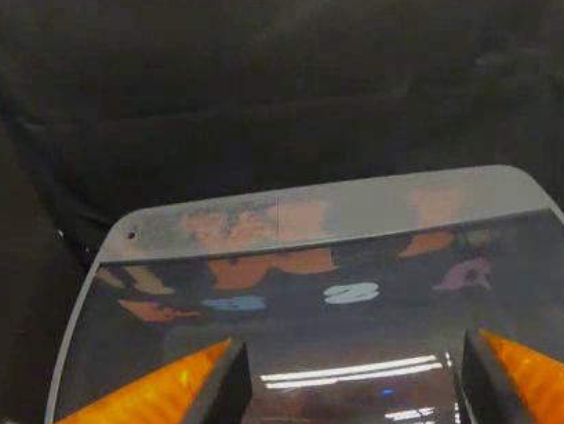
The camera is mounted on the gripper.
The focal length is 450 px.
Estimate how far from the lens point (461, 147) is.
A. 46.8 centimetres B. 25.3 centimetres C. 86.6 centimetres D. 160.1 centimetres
C.
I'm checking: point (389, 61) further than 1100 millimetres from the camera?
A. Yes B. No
B.
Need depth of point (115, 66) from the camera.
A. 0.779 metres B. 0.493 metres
A.
